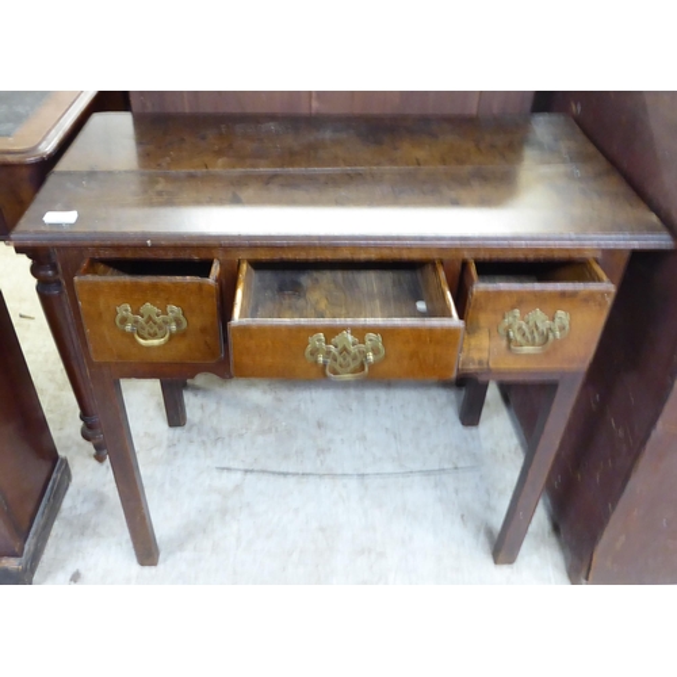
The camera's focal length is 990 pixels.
The real-world length of the planked top near <337, 184> comes to approximately 3 feet.
